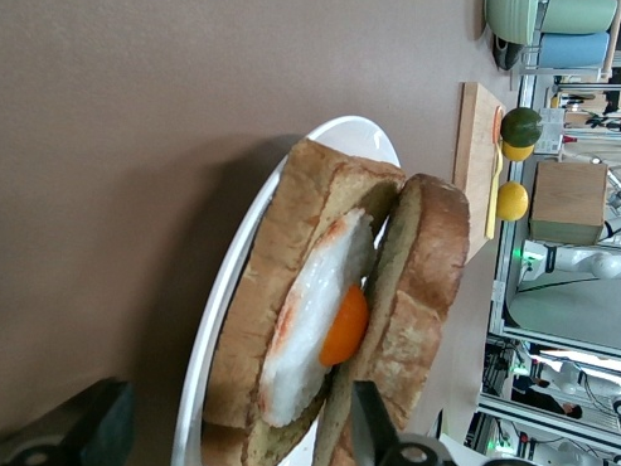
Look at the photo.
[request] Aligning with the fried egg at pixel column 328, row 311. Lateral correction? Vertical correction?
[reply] right by 3.0 cm / up by 2.7 cm
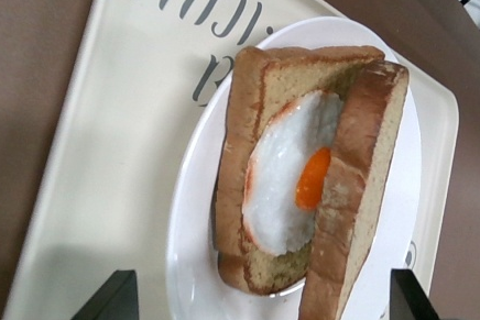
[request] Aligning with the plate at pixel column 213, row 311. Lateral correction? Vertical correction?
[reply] left by 3.0 cm / down by 4.2 cm
